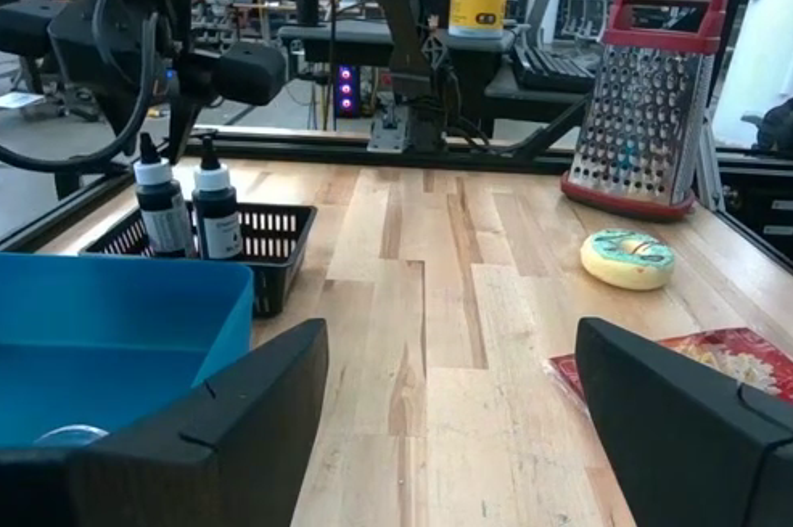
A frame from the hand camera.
* **end effector advance needed to reach the bottle at pixel (158, 192):** 30 centimetres
* **finger-to-black basket at pixel (272, 224) gap:** 38 centimetres
* **required lateral move for the bottle at pixel (158, 192):** left
